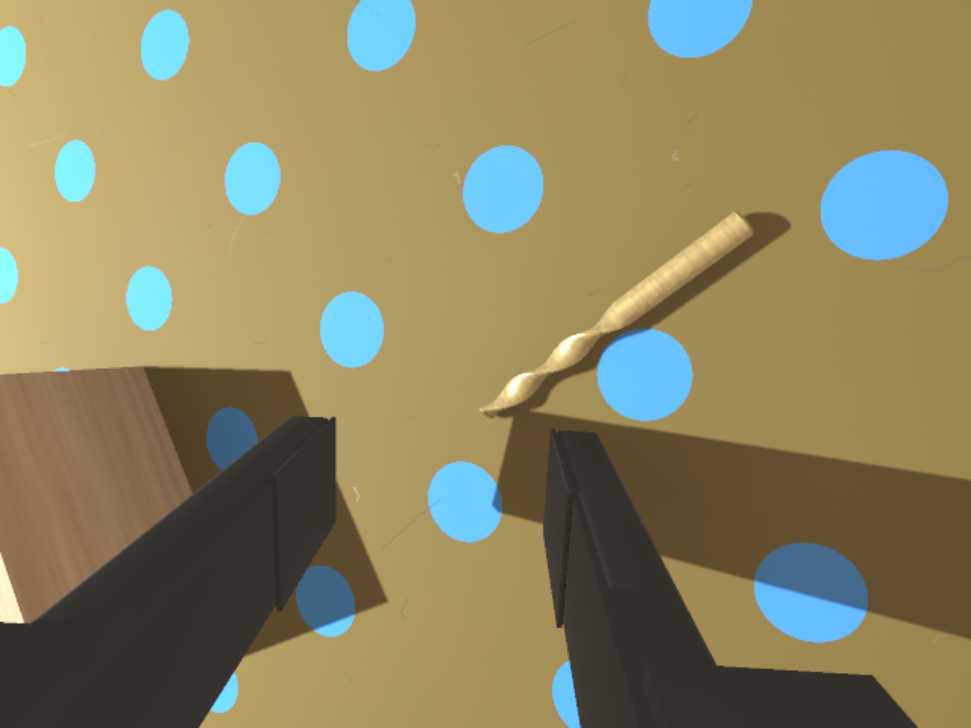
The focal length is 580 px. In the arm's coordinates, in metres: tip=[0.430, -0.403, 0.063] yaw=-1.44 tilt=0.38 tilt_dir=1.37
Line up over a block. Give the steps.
Block: at (78, 478)
Spot straight below the gripper: (473, 458)
Offset right in the image ≈ -0.095 m
Offset up in the image ≈ -0.013 m
Image right, in the arm's axes = (cos(yaw), sin(yaw)) = (cos(-1.44), sin(-1.44)) = (0.130, -0.991)
Image up, in the arm's axes = (-sin(yaw), cos(yaw)) = (0.991, 0.130)
Move = offset right × image right + offset up × image up = -0.095 × (0.130, -0.991) + (-0.013) × (0.991, 0.130) = (-0.025, 0.092) m
Goal = tip + move = (0.430, -0.403) + (-0.025, 0.092) = (0.405, -0.311) m
Length of the move = √((-0.025)² + 0.092²) = 0.095 m
Already lined up (within 0.02 m)? 0.095 ≥ 0.02, so no
